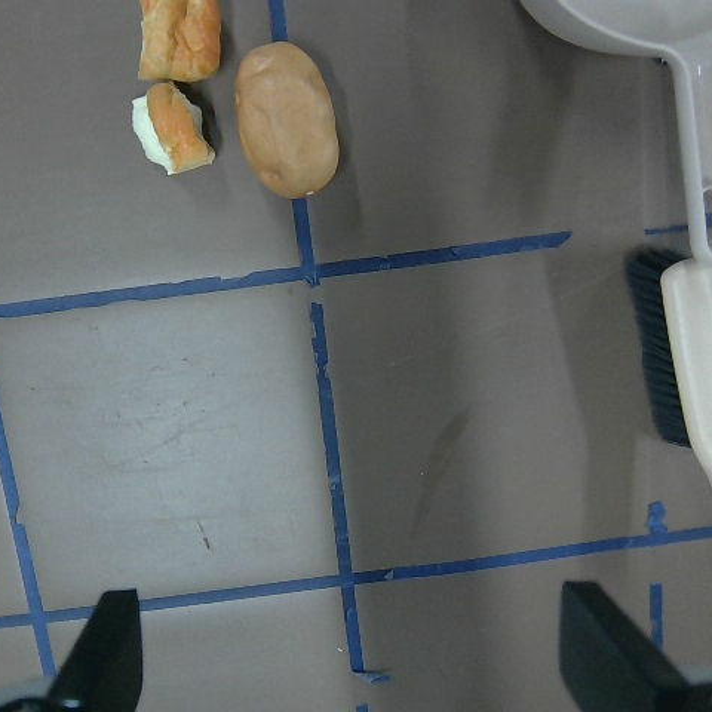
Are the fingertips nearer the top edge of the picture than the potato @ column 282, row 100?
no
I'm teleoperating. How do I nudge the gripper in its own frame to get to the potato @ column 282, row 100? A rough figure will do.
left 2 centimetres; up 18 centimetres; forward 26 centimetres
